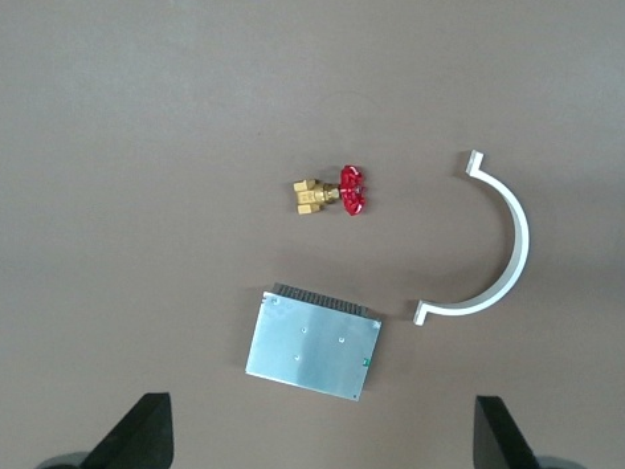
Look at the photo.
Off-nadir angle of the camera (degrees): 13 deg
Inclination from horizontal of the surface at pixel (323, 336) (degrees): 0 deg
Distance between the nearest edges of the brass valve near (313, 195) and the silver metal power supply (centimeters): 8.1 centimeters
